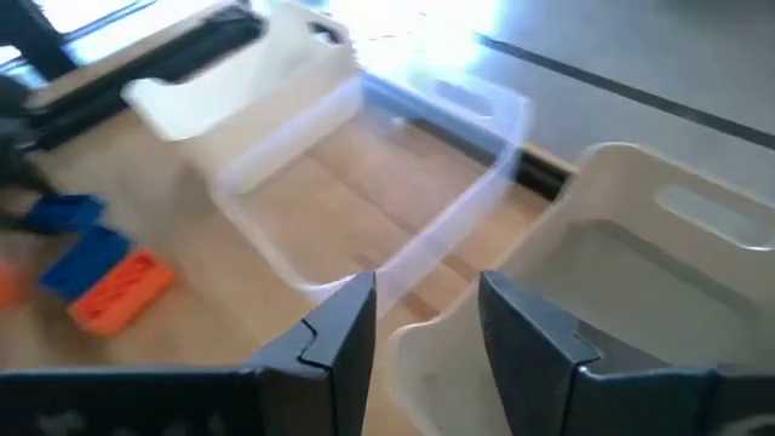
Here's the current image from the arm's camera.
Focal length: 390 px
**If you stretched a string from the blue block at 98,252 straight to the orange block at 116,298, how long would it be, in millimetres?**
58

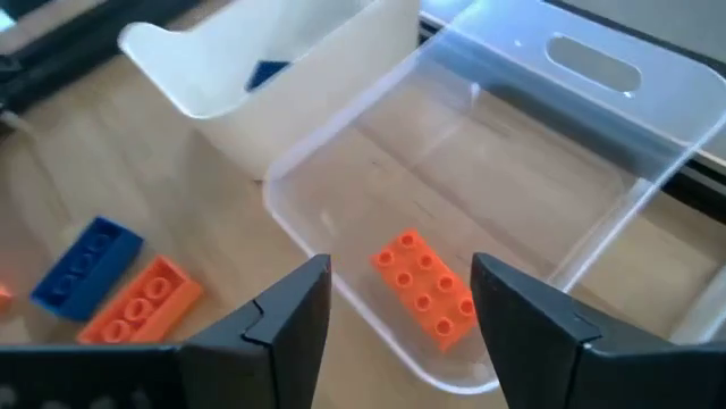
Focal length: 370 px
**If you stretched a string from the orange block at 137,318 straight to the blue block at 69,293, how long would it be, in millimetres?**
58

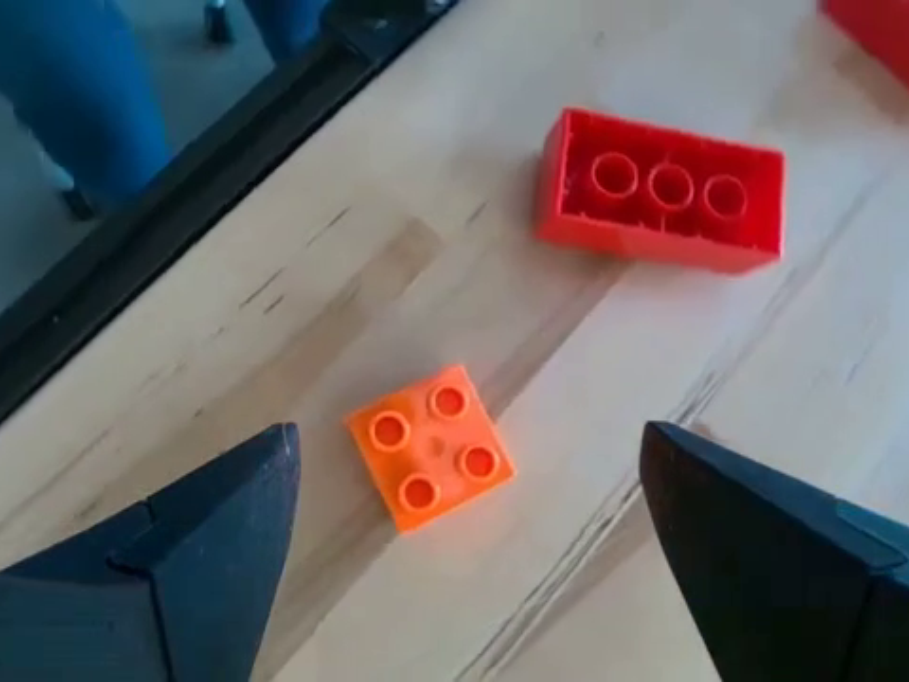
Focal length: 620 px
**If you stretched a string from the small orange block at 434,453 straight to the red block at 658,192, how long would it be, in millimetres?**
96

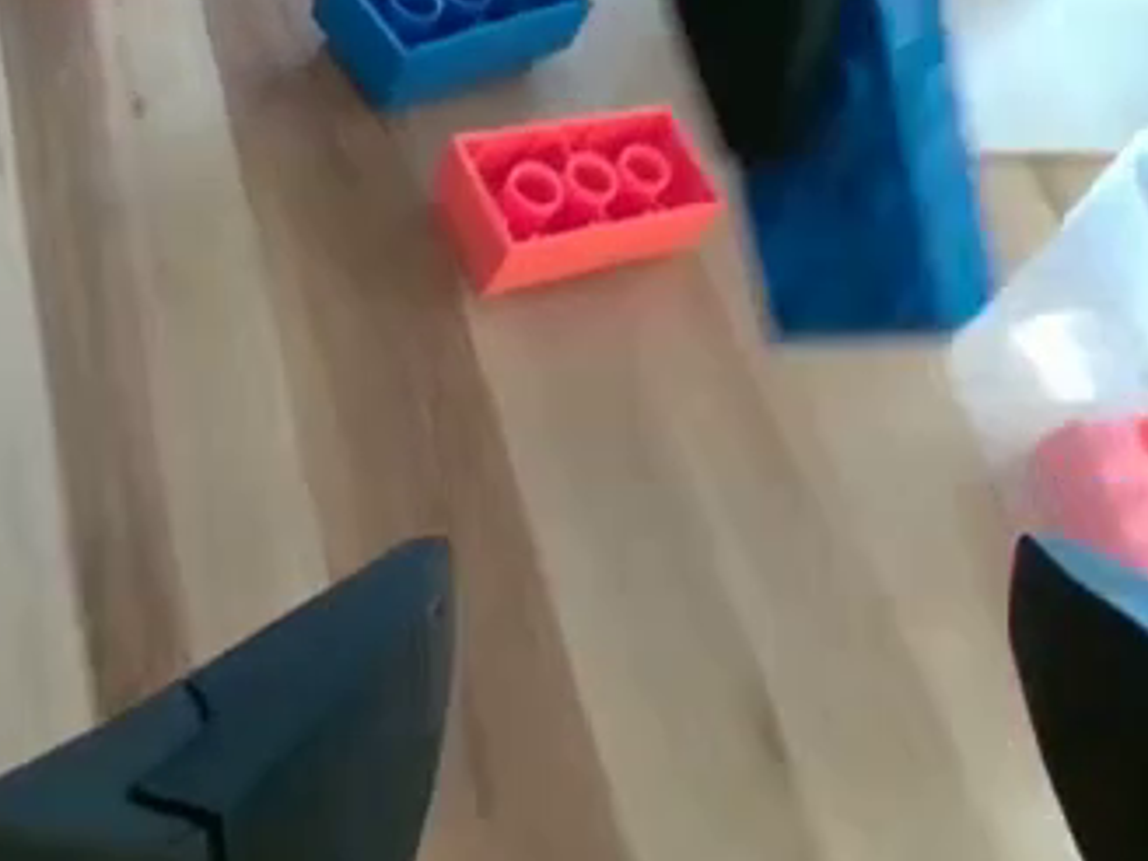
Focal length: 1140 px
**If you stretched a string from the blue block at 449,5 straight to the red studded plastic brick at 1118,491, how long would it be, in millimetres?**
205

